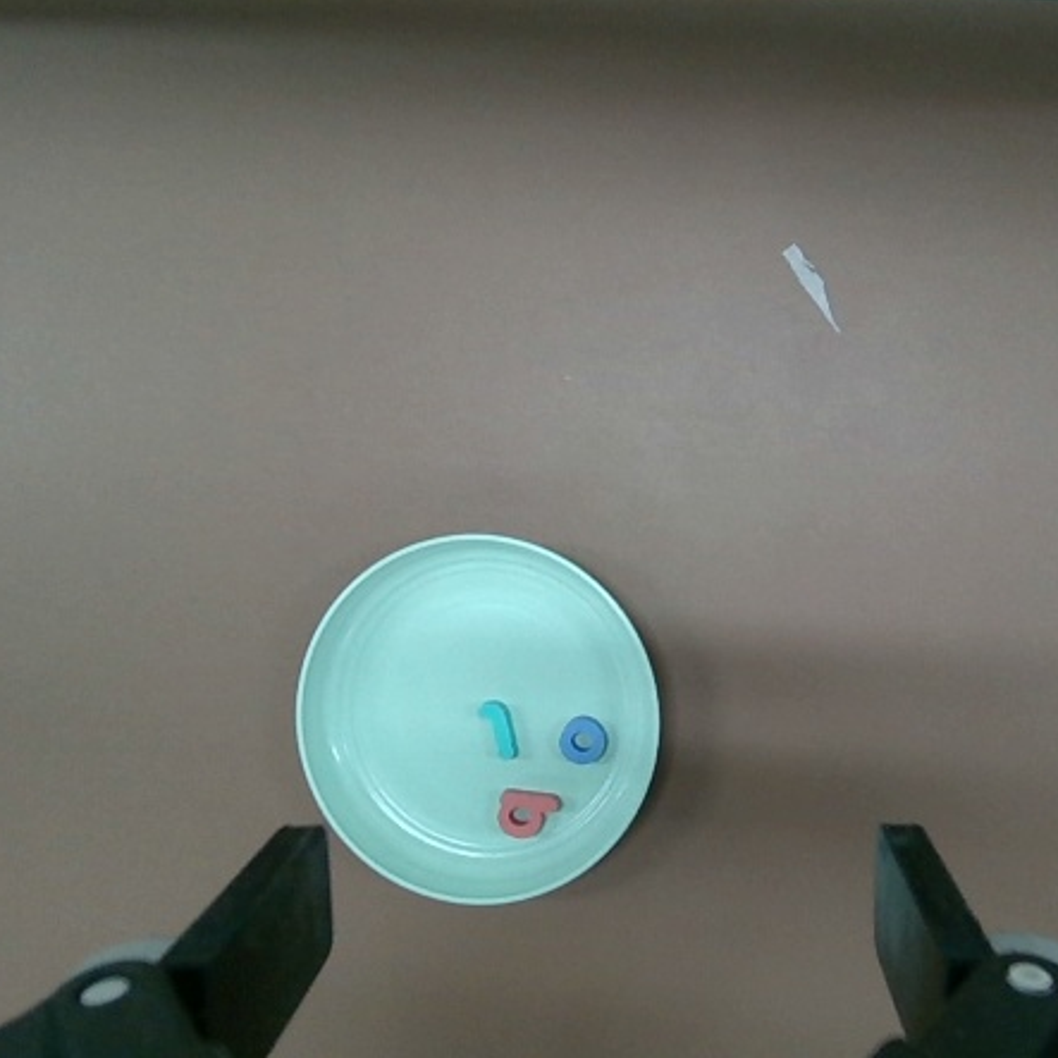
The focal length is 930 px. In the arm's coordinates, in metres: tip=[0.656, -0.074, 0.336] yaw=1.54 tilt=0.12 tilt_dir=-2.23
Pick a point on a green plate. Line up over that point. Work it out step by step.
Green plate: pixel (395, 677)
Where the gripper would land: (706, 595)
Gap right in the picture: about -0.176 m
Gap up in the picture: about -0.043 m
Picture right, in the arm's axes = (cos(yaw), sin(yaw)) = (cos(1.54), sin(1.54)) = (0.031, 1.000)
Picture up, in the arm's axes = (-sin(yaw), cos(yaw)) = (-1.000, 0.031)
Move = gap right * picture right + gap up * picture up = -0.176 * (0.031, 1.000) + (-0.043) * (-1.000, 0.031) = (0.038, -0.177) m
Goal = tip + move = (0.656, -0.074) + (0.038, -0.177) = (0.694, -0.251) m
Length of the move = sqrt(0.038^2 + (-0.177)^2) = 0.181 m
Lined up before moving (within 0.02 m)? 0.181 >= 0.02, so no
